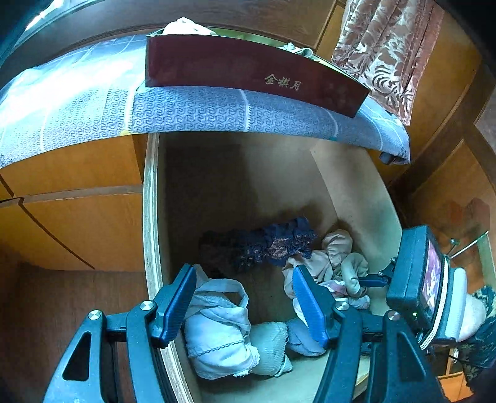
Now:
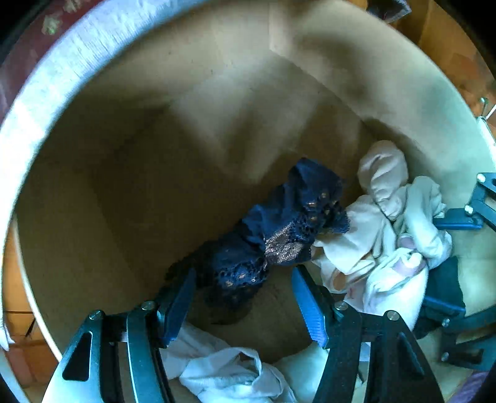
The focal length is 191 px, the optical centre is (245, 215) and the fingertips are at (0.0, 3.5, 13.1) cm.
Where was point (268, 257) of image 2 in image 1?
[270, 249]
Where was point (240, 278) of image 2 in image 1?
[254, 252]
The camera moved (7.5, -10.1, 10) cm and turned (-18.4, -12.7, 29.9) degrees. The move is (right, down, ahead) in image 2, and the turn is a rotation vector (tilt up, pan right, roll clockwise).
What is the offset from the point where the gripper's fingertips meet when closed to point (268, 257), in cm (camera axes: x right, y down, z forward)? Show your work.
In image 1: (270, 249)
Lens distortion: small
With the camera's turn undone = (270, 249) rotated by (18.4, 12.7, -29.9) degrees = (312, 160)
Parallax in y = 160 − 257 = -97 px
Pixels from centre = 160 − 215 = -55 px
Depth = (focal length × move down − pixels from centre × move ahead) ÷ parallax = (191 × (-10.1) − (-55) × 10) ÷ (-97) = (-1929.1 − (-550)) ÷ (-97) = -1379.1 ÷ (-97) = 14.2 cm
Right of the camera = (x − centre x) × depth ÷ focal length = (268 − 245) × 14.2 ÷ 191 = 1.7 cm
Down from the camera = (y − centre y) × depth ÷ focal length = (257 − 215) × 14.2 ÷ 191 = 3.1 cm
From the fingertips = (right, down, depth) − fingertips = (1.7, 3.1, 14.2) − (0.0, 3.5, 13.1) = (1.7, -0.4, 1.1) cm
If I closed now, would that point be between the fingertips? maybe
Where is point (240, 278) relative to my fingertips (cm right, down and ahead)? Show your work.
In image 1: (254, 252)
Lens distortion: small
With the camera's turn undone = (254, 252) rotated by (18.4, 12.7, -29.9) degrees = (298, 172)
Parallax in y = 172 − 278 = -106 px
Pixels from centre = 172 − 215 = -43 px
Depth = (focal length × move down − pixels from centre × move ahead) ÷ parallax = (191 × (-10.1) − (-43) × 10) ÷ (-106) = (-1929.1 − (-430)) ÷ (-106) = -1499.1 ÷ (-106) = 14.1 cm
Right of the camera ≈ -0.4 cm
Down from the camera ≈ 4.9 cm
From the fingertips = (right, down, depth) − fingertips = (-0.4, 4.9, 14.1) − (0.0, 3.5, 13.1) = (-0.4, 1.4, 1.0) cm
If I closed now, would that point be between the fingertips? maybe
